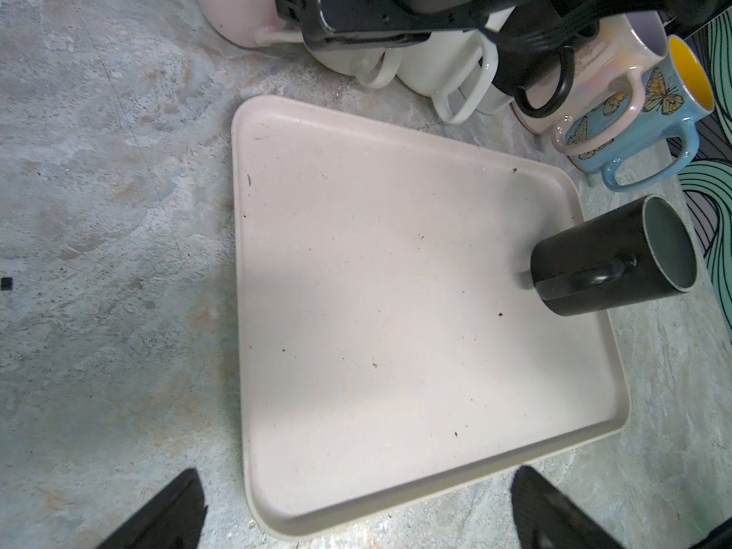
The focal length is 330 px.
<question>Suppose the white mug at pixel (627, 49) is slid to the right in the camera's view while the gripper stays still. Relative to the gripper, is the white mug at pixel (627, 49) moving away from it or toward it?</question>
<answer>away from it</answer>
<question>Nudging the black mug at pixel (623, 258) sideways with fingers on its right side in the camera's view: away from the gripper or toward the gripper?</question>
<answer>toward the gripper</answer>
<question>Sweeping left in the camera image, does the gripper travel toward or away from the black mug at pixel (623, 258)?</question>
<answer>away from</answer>
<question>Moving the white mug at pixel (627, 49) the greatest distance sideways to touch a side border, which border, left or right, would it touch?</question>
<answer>left</answer>
